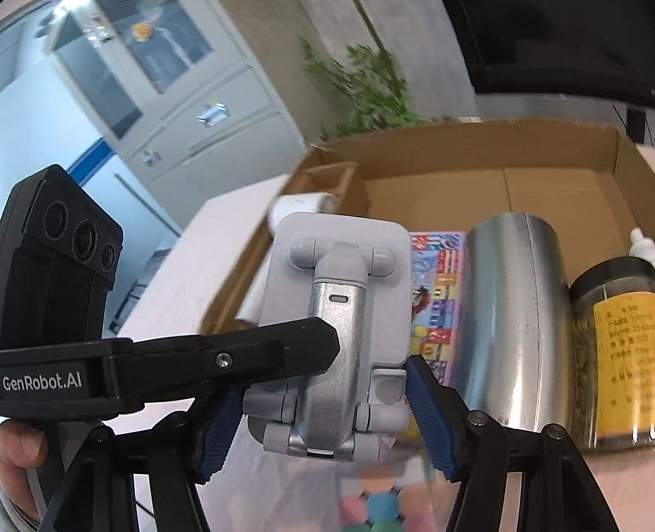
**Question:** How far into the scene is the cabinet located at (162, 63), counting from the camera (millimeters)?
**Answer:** around 609 millimeters

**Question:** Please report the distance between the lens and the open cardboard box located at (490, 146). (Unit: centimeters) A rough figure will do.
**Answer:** around 30 centimeters

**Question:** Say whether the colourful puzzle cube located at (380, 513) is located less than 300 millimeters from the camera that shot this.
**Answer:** yes

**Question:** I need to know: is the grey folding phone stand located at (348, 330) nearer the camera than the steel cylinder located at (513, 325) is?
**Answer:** yes

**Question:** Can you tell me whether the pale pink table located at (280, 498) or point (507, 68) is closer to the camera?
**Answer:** the pale pink table located at (280, 498)

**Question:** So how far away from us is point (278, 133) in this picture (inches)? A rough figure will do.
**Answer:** around 28 inches

